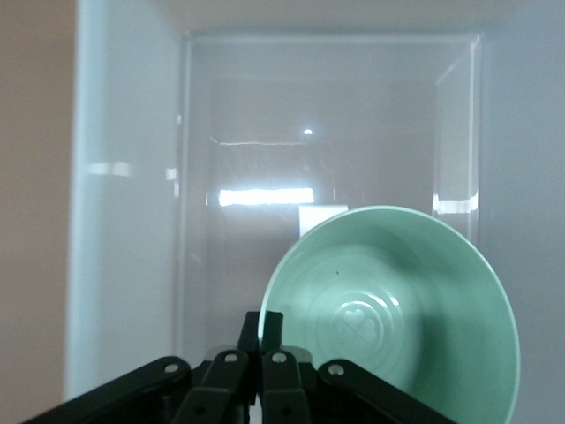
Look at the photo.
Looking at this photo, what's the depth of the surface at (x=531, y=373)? It's 22.0 cm away.
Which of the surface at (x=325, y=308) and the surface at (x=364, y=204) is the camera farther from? The surface at (x=364, y=204).
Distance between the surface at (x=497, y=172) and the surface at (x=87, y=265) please Around 26.3 cm, point to point.
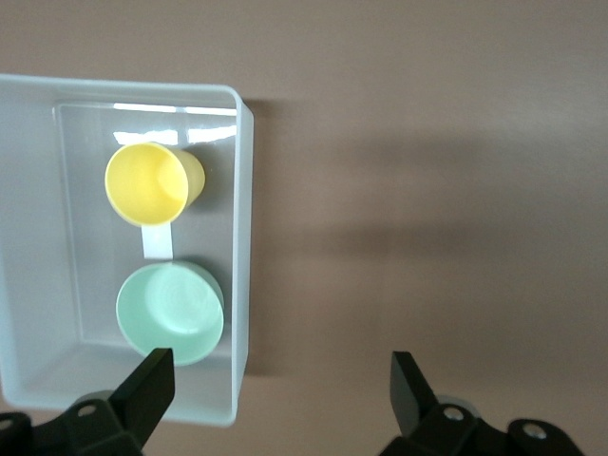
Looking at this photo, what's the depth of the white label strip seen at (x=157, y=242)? It's 43.0 cm away.
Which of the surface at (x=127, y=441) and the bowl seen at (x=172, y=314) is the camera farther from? The bowl seen at (x=172, y=314).
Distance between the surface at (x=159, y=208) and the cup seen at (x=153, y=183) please Around 3.2 cm, point to point.
